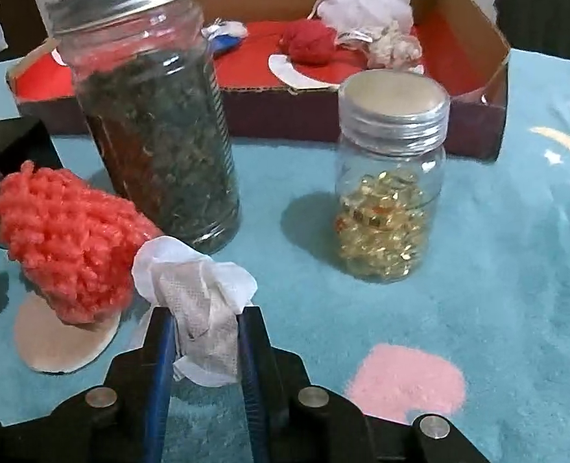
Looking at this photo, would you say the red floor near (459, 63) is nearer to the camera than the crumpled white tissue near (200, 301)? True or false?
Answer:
False
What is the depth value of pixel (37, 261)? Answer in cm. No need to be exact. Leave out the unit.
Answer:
13
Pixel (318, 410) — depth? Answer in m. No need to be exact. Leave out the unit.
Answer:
0.07
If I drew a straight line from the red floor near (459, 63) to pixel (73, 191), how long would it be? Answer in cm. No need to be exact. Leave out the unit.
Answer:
28
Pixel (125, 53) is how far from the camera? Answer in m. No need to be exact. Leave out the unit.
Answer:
0.11
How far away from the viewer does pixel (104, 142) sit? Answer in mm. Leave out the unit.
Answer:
141
